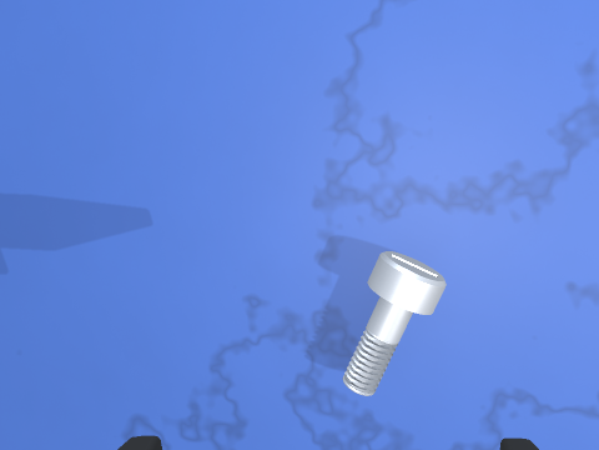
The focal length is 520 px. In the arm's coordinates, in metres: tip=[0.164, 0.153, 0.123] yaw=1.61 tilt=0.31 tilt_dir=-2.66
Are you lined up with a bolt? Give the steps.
Bolt: pixel (391, 315)
Spot straight below the gripper: (386, 303)
Error right in the picture: about 0.003 m
Error up in the picture: about -0.005 m
Picture right, in the arm's axes = (cos(yaw), sin(yaw)) = (cos(1.61), sin(1.61)) = (-0.039, 0.999)
Picture up, in the arm's axes = (-sin(yaw), cos(yaw)) = (-0.999, -0.039)
Move = error right * picture right + error up * picture up = 0.003 * (-0.039, 0.999) + (-0.005) * (-0.999, -0.039) = (0.005, 0.003) m
Target = tip + move = (0.164, 0.153) + (0.005, 0.003) = (0.169, 0.156) m
Length of the move = sqrt(0.005^2 + 0.003^2) = 0.006 m
Lined up (within 0.02 m)? 0.006 < 0.02, so yes
